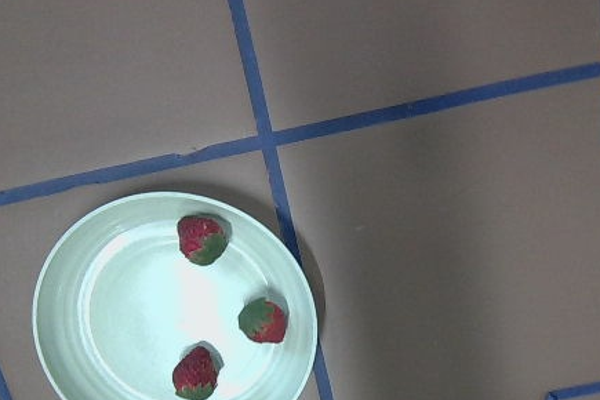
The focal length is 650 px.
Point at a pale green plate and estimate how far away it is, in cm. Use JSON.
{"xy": [124, 306], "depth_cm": 46.0}
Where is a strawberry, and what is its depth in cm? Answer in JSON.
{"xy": [200, 235], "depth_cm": 42.3}
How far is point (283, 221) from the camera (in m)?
0.45
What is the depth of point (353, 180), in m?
0.45
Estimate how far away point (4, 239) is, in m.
0.45
